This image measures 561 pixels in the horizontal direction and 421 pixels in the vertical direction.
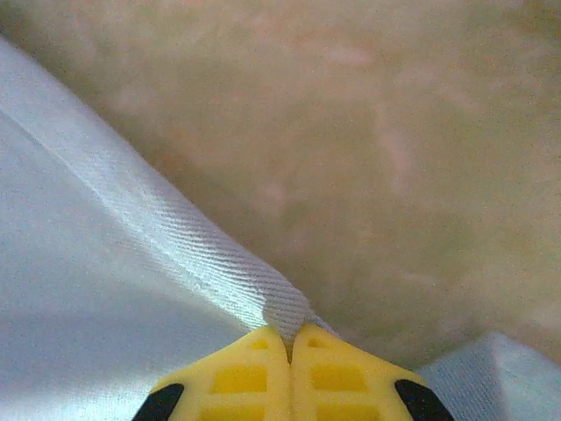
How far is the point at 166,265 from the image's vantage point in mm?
147

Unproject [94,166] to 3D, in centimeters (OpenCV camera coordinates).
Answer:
(-8.3, -2.0, 15.0)

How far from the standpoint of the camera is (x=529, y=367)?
0.14 metres

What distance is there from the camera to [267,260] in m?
0.15

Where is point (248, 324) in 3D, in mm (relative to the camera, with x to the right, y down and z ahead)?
(-14, 46, 137)

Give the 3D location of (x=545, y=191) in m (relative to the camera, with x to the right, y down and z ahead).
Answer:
(0.111, -0.008, 0.143)

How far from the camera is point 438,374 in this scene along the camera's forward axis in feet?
0.46

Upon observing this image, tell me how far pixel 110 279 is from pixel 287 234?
82 millimetres

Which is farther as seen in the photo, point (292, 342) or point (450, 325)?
point (450, 325)

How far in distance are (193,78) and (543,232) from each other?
0.548ft

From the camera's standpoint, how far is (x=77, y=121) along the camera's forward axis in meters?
0.15

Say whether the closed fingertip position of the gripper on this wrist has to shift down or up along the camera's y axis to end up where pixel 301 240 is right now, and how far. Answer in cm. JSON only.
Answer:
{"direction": "up", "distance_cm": 2.3}

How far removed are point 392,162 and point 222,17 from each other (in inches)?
4.00

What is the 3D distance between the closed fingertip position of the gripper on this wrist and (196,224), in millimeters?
64

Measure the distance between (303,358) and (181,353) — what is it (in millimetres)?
91

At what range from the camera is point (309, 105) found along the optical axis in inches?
5.95

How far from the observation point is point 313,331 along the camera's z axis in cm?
8.5

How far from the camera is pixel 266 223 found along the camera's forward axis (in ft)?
0.50

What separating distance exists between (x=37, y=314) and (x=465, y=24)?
0.23 metres

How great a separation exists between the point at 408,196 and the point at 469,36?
7.5 cm

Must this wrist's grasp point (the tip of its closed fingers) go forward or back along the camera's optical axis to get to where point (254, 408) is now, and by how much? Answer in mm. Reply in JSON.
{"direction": "back", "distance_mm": 35}

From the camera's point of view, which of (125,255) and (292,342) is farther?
(125,255)

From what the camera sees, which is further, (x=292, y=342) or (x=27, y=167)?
(x=27, y=167)

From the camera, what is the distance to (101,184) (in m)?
0.15

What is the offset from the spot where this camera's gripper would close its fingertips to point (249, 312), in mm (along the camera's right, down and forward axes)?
(-15, 2, 37)
